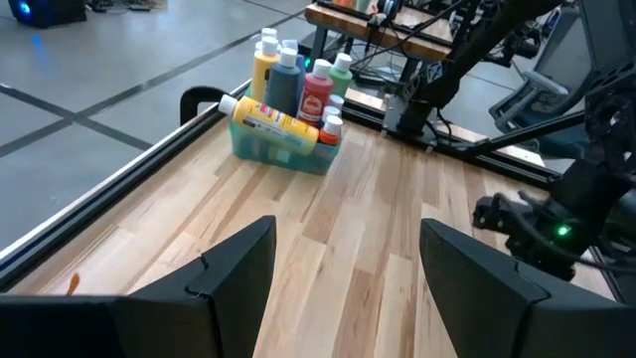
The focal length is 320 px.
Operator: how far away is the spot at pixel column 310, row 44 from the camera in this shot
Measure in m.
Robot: 2.28
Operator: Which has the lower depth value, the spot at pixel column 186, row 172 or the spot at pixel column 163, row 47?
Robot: spot at pixel column 186, row 172
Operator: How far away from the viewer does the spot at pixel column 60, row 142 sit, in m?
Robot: 1.70
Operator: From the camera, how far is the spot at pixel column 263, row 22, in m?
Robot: 4.24
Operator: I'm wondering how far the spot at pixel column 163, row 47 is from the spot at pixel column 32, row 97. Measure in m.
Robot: 1.27
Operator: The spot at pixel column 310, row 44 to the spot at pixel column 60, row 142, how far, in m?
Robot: 1.63
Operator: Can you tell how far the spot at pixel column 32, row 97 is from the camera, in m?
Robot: 1.94
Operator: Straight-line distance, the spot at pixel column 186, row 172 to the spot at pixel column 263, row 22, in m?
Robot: 4.33
